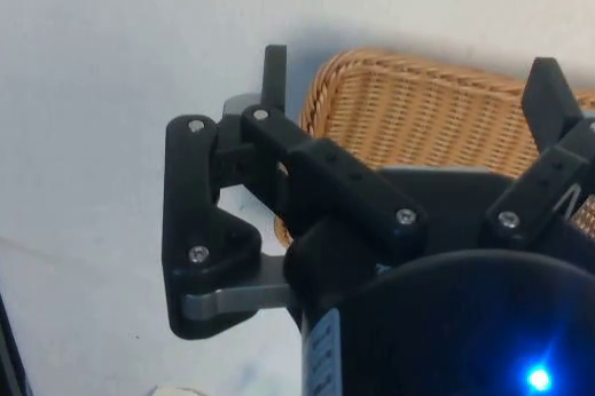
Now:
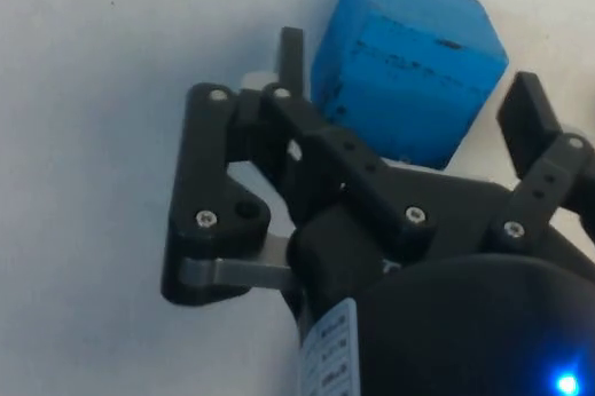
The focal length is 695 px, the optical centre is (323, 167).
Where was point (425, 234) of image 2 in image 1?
moved
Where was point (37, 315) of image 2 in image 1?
[89, 59]
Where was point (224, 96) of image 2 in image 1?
moved
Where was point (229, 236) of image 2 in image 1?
moved
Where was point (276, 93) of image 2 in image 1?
moved
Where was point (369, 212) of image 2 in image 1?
moved
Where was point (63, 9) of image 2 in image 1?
out of view
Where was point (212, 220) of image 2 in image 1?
moved
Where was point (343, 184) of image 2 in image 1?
moved
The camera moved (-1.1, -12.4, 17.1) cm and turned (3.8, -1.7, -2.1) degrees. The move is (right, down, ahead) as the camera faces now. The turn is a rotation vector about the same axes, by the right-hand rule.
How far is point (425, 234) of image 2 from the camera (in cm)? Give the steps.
Match in image 1: it moved, so can't triangulate
Depth ≈ 13.8 cm
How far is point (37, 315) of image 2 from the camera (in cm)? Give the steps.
Match in image 1: (89, 59)
Lens distortion: small
Corrected for the turn = (89, 59) rotated by (-3.8, 1.7, 2.1) degrees = (117, 99)
Parallax in y = 99 − 315 = -216 px
Pixels from centre = 99 − 167 = -68 px
Depth = (focal length × move down − pixels from centre × move ahead) / parallax = (695 × (-12.4) − (-68) × 17.1) / (-216) = (-8618 − (-1162.8)) / (-216) = -7455.2 / (-216) = 34.5 cm
